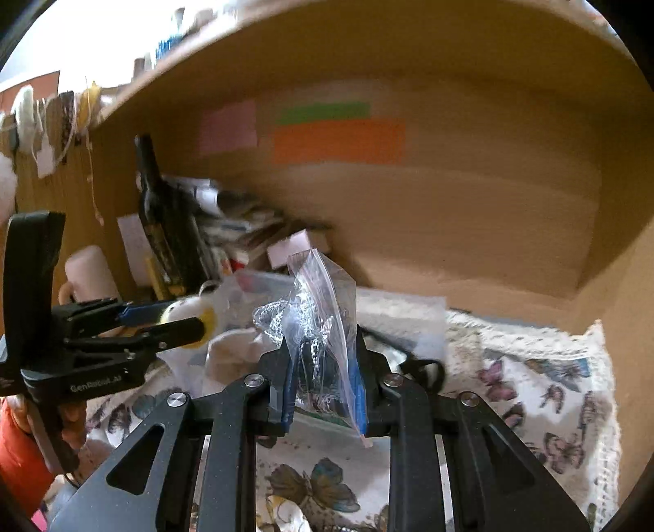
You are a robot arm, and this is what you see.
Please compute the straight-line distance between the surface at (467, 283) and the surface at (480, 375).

0.163 metres

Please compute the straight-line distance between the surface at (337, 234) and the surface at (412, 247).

0.121 metres

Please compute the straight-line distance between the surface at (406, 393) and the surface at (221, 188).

0.338 metres

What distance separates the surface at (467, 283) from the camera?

0.342 metres

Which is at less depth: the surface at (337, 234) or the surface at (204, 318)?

The surface at (204, 318)

